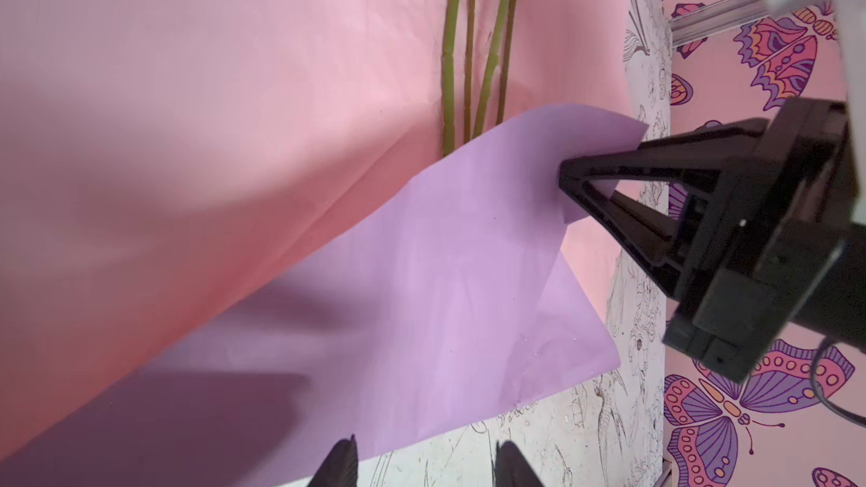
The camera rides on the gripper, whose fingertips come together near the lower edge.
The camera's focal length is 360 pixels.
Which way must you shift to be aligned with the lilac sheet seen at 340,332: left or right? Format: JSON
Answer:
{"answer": "left"}
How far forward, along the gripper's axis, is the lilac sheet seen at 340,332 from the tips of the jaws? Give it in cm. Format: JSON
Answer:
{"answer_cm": 5.2}
